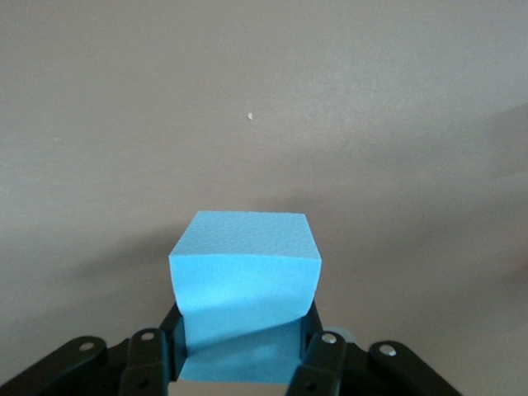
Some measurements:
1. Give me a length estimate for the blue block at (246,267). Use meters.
0.078
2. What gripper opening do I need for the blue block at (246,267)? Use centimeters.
5.5
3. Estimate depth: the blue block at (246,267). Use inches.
4.9
